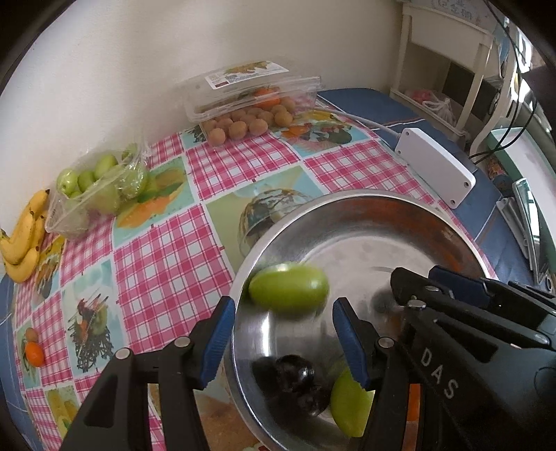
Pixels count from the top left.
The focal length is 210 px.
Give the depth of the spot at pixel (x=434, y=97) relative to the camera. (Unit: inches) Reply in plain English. Approximately 12.4 inches.
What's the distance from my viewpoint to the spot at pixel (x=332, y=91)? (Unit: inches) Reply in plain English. 14.1 inches, roughly.
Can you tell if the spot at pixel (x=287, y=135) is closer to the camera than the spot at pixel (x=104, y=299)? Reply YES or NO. NO
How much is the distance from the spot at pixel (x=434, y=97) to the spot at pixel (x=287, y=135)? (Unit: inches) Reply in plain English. I get 15.9 inches.
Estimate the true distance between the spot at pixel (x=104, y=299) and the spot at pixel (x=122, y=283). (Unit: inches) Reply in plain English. They're about 1.3 inches apart.
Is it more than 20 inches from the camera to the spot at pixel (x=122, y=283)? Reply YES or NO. NO
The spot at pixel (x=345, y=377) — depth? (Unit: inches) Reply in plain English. About 4.4 inches.
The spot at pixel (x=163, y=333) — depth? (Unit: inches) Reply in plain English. It's 5.9 inches away.
